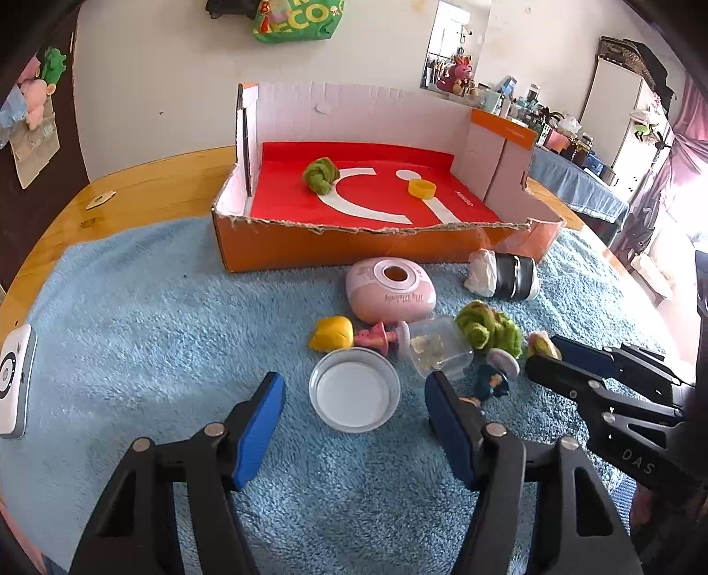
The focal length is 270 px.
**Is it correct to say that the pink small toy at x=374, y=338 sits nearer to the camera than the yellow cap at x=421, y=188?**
yes

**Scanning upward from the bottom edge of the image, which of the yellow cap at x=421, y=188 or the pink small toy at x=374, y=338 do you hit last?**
the yellow cap

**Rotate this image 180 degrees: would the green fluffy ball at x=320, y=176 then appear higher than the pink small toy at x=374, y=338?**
no

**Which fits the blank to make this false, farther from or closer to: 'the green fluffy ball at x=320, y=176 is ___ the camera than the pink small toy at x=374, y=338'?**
closer to

